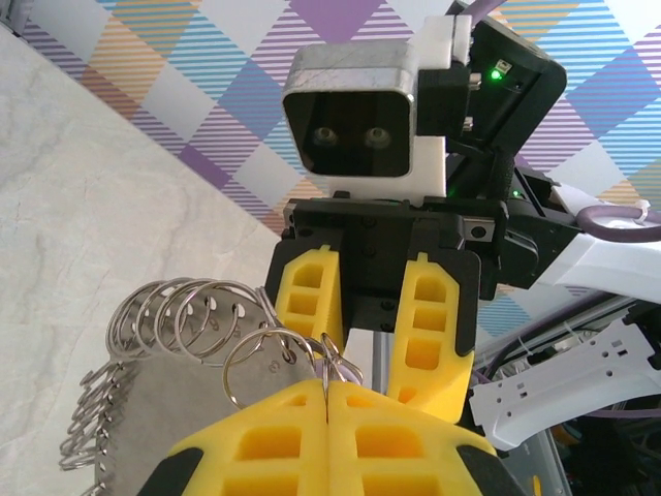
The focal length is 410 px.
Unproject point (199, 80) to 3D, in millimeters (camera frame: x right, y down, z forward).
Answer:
(-184, -249, 593)

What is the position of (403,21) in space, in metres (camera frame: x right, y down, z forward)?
(0.102, -0.294, 0.520)

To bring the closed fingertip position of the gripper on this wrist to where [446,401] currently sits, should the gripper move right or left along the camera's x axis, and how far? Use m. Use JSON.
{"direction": "right", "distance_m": 0.037}

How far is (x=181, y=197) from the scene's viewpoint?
554mm

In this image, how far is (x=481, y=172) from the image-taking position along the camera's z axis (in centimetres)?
23.4

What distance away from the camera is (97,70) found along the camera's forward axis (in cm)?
60.1

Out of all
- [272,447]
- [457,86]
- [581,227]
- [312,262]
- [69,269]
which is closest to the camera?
[272,447]

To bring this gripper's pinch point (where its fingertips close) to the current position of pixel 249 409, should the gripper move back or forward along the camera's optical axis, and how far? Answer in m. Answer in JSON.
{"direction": "back", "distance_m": 0.017}

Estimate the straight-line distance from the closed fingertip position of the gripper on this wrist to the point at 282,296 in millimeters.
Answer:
59

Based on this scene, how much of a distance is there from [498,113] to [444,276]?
108mm

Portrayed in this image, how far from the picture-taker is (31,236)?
385 millimetres

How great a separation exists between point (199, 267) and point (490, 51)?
0.414 metres

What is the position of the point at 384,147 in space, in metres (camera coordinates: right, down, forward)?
(0.021, -0.035, 0.141)

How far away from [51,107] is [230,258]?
283mm

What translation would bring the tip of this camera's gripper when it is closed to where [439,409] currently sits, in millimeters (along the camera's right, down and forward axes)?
(35, 15, 32)

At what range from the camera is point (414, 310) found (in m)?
0.138

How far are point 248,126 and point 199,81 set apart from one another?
9.4 centimetres

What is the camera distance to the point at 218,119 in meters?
0.627

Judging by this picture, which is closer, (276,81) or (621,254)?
(621,254)

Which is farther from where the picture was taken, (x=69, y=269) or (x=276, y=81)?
(x=276, y=81)

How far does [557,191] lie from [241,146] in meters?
0.491

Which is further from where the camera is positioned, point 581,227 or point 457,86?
point 581,227

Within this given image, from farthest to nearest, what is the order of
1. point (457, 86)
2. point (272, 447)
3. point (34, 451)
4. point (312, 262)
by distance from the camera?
point (34, 451), point (312, 262), point (457, 86), point (272, 447)

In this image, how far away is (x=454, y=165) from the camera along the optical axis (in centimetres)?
24.0

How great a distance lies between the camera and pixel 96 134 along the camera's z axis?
1.681 ft

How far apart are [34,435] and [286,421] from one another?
0.332 metres

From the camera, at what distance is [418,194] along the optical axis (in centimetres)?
18.5
